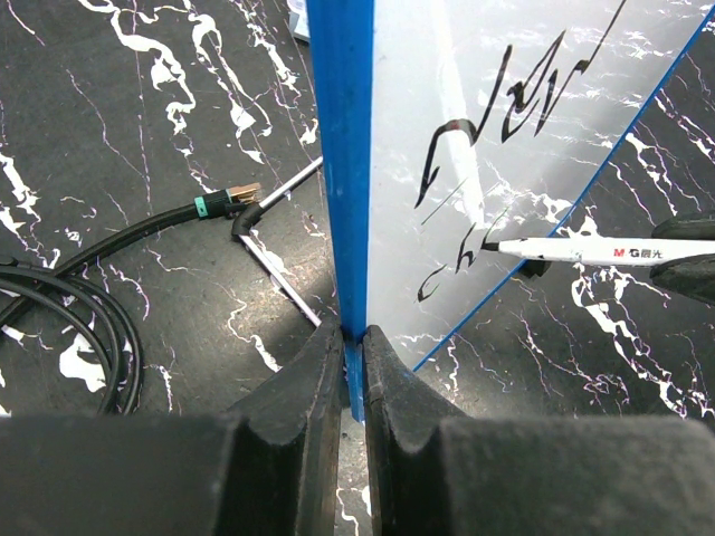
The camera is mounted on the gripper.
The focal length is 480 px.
From the camera's view, can you rule out the white pen at [589, 250] being to the right of the metal rod at [247, 240]? no
After giving the photo a quarter turn to the right, is the gripper below or above the metal rod at [247, 240]? below
Laying a cloth over one half of the frame, left or right, which half leaves the white pen at [589, 250] uncovered? left
Would the white pen at [589, 250] need a longer hook than the metal rod at [247, 240] to pull it in to the camera? no
